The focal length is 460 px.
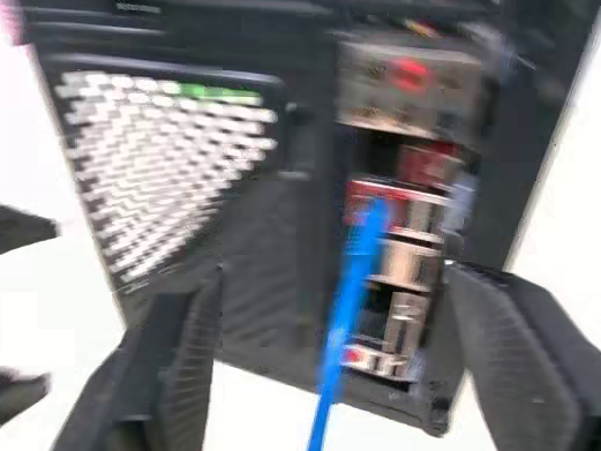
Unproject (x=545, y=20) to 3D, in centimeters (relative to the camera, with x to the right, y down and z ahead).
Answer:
(6.1, -5.1, 11.4)

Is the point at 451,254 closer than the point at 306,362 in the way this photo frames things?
Yes

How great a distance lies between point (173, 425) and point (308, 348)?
0.16 metres

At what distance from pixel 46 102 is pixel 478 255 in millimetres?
175

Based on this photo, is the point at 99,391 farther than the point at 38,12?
No

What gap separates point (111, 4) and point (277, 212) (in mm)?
90

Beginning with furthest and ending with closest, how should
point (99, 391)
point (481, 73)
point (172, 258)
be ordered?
1. point (172, 258)
2. point (481, 73)
3. point (99, 391)

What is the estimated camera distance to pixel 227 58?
0.472 feet

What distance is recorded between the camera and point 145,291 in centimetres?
23.1

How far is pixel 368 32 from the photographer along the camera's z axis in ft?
0.43

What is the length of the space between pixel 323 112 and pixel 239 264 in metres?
0.08

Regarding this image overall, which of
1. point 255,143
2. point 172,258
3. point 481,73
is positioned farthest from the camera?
point 172,258

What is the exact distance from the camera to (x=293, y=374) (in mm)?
238

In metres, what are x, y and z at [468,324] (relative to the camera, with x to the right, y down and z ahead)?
(0.035, 0.020, 0.094)

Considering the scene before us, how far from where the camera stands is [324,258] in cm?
18.4

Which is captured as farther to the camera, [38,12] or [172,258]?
[172,258]

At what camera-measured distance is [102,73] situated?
16.3 cm

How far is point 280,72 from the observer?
5.62 inches

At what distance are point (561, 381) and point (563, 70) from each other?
9.0 cm

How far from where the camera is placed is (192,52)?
14.6 centimetres

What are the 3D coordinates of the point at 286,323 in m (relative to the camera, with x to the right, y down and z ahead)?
(-0.007, 0.047, 0.216)

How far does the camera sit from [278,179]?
0.17 m

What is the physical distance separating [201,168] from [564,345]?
0.460ft
